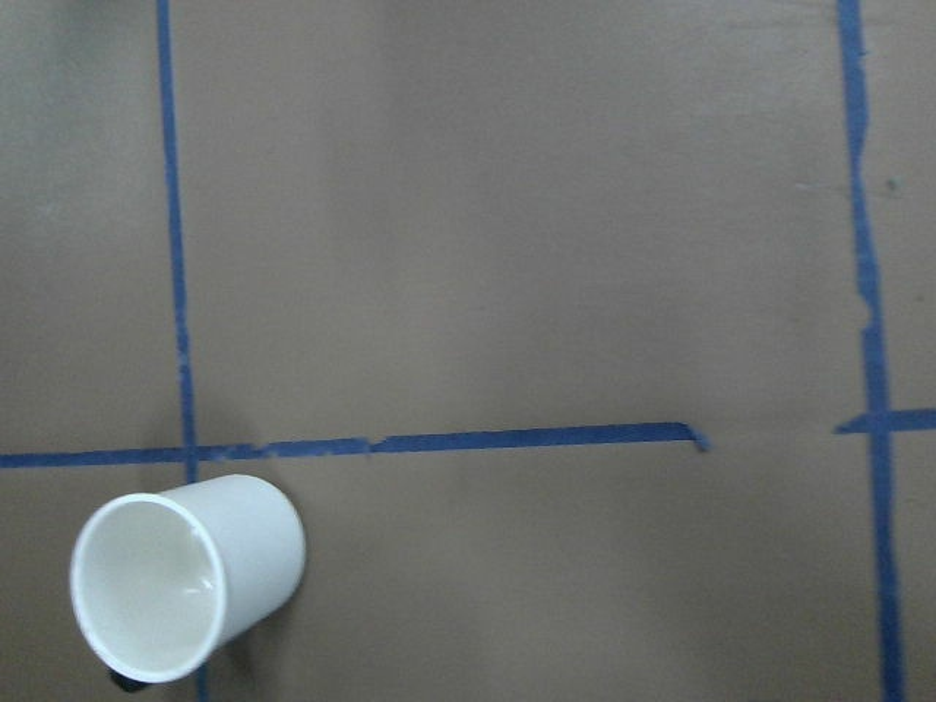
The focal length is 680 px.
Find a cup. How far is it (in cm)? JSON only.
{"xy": [177, 569], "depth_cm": 39.7}
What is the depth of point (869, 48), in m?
0.325
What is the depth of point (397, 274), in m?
0.394
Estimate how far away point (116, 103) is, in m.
0.452
